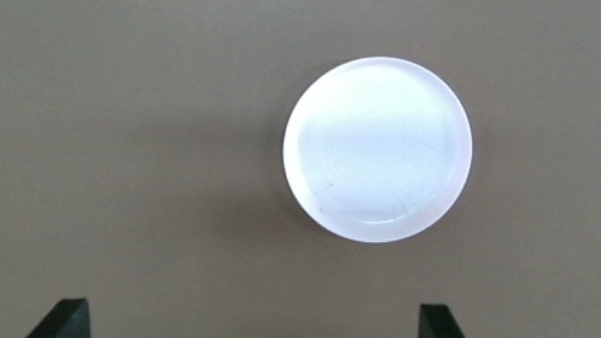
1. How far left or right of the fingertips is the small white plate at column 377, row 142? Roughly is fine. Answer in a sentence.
Seen from the wrist camera, the small white plate at column 377, row 142 is offset from the fingertips by 10 centimetres right.
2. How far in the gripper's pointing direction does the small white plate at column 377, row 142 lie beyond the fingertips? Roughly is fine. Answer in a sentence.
Along the gripper's pointing direction, the small white plate at column 377, row 142 lies ahead of the fingertips by 40 centimetres.
